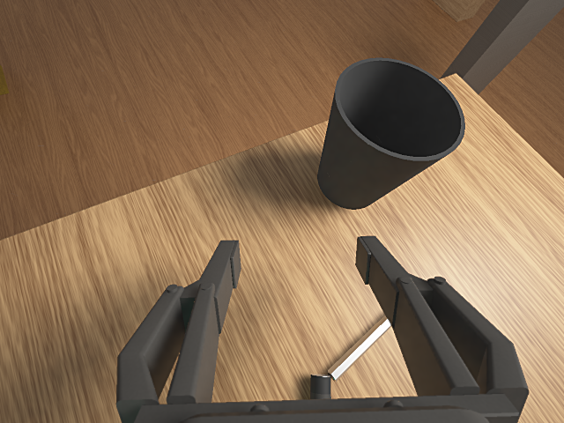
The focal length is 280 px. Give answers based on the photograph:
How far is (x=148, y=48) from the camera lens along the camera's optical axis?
1.58 m

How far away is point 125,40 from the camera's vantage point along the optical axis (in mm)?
1582

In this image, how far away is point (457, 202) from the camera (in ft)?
0.93

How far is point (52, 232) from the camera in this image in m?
0.22

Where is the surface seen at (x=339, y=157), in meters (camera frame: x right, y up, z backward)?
(0.042, 0.040, -0.201)

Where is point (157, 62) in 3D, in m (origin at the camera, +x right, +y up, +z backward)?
(-0.699, 0.837, -1.547)

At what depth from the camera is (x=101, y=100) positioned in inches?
54.64

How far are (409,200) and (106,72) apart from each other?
175.1 cm

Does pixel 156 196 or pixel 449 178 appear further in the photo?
pixel 449 178

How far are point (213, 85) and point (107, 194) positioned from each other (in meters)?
0.81

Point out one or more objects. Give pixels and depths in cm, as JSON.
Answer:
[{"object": "cup", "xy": [389, 121], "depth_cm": 24.2}, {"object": "battery", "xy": [320, 386], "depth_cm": 18.6}, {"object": "hex key", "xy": [359, 349], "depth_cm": 20.4}]

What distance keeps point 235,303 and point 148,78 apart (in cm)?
164.5

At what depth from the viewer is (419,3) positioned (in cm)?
219.0

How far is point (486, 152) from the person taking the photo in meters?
0.32

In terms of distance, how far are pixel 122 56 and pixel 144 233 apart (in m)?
1.75

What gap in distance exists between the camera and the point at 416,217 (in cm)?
26.9

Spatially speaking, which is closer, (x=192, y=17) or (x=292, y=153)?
(x=292, y=153)

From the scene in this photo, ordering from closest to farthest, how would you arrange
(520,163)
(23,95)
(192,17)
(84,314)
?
(84,314) → (520,163) → (23,95) → (192,17)
